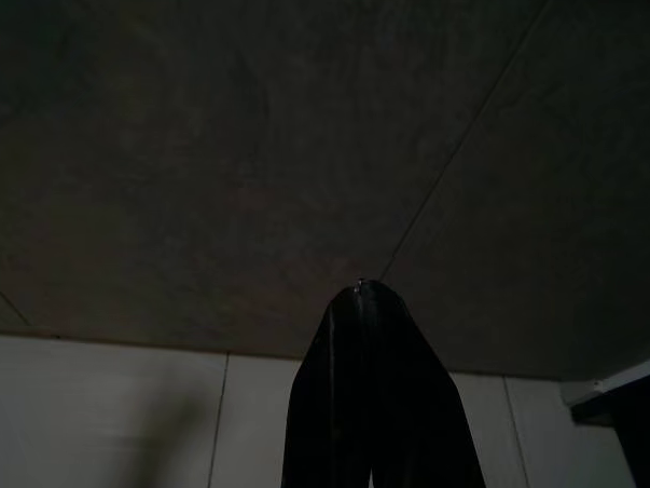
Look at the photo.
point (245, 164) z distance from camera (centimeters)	41
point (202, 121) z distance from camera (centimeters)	37
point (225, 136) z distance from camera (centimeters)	38
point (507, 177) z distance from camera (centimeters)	41
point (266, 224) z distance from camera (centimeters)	48
